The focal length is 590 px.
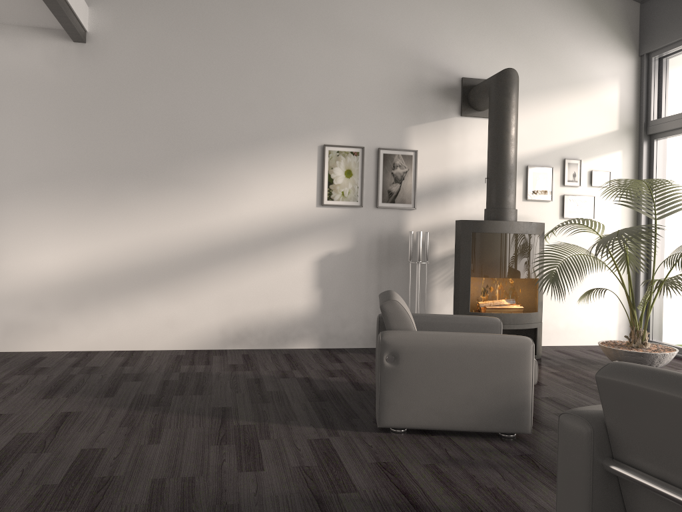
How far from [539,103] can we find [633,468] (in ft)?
16.3

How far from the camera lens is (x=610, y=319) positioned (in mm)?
6211

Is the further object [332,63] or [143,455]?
[332,63]

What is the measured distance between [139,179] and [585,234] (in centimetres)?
446

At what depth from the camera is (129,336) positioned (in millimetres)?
5225

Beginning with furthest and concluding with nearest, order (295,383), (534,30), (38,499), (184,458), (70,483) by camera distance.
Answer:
1. (534,30)
2. (295,383)
3. (184,458)
4. (70,483)
5. (38,499)

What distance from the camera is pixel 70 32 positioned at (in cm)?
488

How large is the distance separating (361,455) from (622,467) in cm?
143

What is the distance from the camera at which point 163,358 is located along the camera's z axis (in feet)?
16.2

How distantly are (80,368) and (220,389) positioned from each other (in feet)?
4.18

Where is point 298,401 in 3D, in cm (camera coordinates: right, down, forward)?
(-27, 107, 375)

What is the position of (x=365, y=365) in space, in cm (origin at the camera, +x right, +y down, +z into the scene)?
(20, 109, 490)

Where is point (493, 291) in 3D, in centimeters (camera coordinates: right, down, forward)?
(144, 55, 559)

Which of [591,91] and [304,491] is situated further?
[591,91]

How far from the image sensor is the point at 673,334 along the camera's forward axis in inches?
251

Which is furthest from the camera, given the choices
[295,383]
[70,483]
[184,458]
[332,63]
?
[332,63]

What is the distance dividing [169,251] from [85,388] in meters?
1.63

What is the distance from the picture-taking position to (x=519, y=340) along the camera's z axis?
315cm

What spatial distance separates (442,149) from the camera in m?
5.83

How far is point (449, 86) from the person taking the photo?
19.2 ft

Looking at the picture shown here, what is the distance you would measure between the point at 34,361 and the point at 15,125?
2.00m

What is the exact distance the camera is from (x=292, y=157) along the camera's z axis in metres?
5.53

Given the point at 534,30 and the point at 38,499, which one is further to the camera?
the point at 534,30
